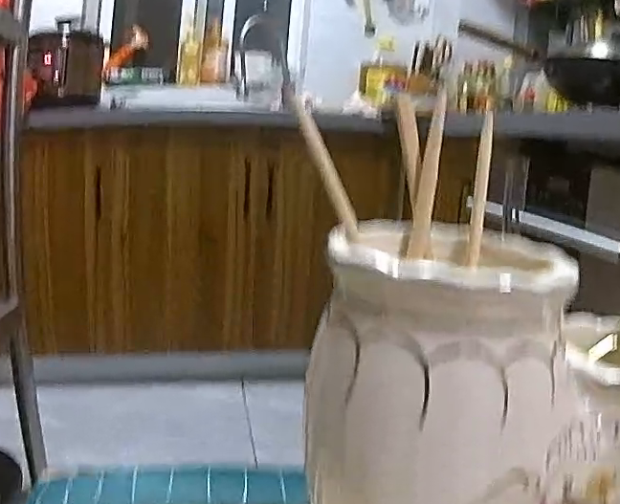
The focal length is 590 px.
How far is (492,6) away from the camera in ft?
6.26

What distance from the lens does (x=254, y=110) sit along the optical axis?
1.55 m

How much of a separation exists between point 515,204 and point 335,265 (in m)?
0.94

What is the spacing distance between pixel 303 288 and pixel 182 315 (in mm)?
351

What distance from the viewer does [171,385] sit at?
1652mm

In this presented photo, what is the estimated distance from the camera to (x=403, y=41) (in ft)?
6.87

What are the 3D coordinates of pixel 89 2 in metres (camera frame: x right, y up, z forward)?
(-0.784, 0.938, 1.901)

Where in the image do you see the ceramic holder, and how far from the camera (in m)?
(436, 429), 0.160 m

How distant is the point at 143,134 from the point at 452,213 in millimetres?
815

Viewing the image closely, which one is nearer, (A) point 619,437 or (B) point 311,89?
(A) point 619,437

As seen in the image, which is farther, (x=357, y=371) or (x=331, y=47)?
(x=331, y=47)

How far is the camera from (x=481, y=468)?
16.0 cm

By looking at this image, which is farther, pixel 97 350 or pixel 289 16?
pixel 289 16

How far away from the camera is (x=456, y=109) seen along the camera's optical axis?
1.89 meters

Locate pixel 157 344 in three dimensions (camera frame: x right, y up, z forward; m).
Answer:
(-0.436, -0.252, 1.630)

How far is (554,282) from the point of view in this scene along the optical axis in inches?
6.42

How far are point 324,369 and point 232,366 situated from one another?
154.0 centimetres

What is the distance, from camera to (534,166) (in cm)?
98.4
